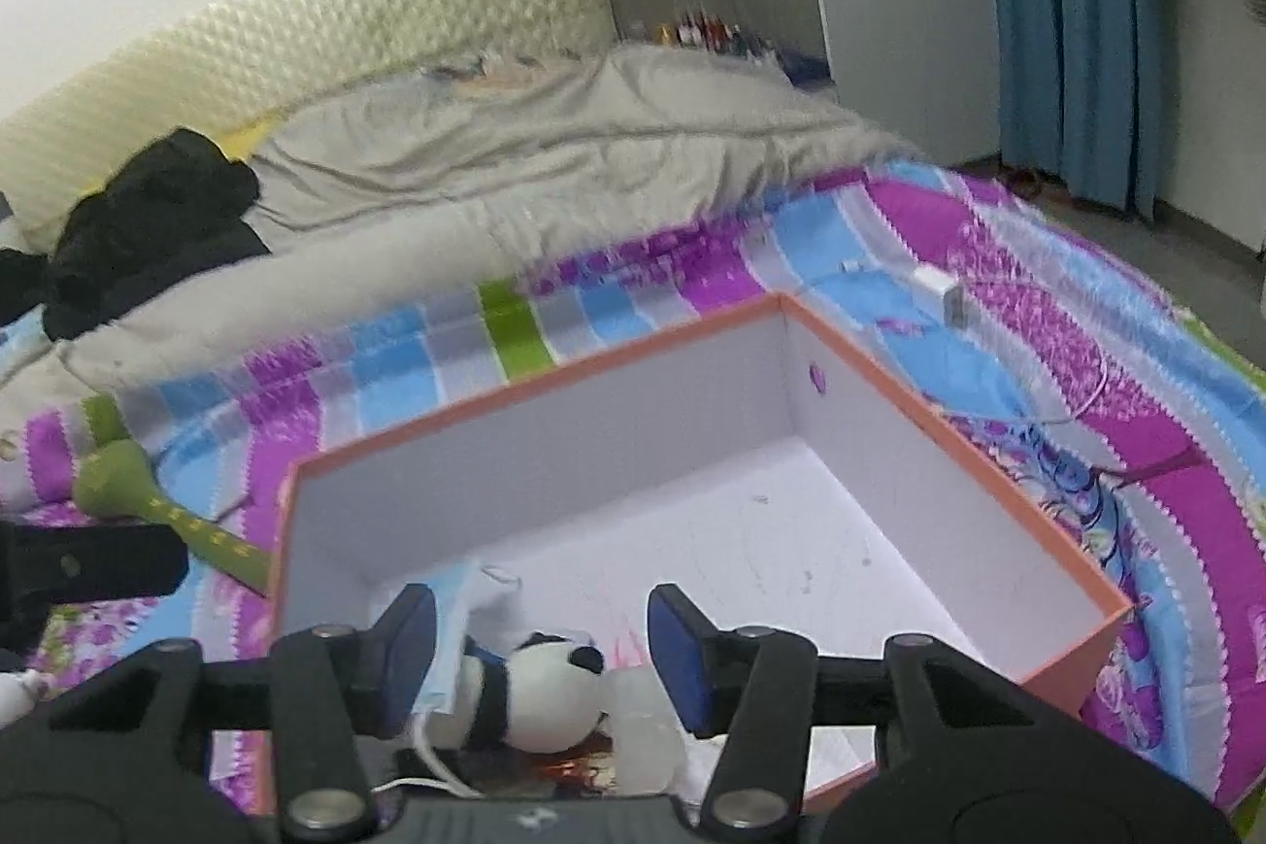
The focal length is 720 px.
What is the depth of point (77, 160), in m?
1.656
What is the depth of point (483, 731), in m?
0.302
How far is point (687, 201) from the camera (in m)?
0.783
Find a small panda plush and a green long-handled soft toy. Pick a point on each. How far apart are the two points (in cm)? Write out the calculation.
Small panda plush: pixel (537, 698), depth ~ 30.6 cm
Green long-handled soft toy: pixel (116, 483), depth ~ 65.6 cm
Offset across the image ~ 44.2 cm
Depth offset = 65.6 - 30.6 = 35.0 cm
Distance = sqrt(offset across the image**2 + depth offset**2) = sqrt(44.2**2 + 35.0**2) = 56.4 cm
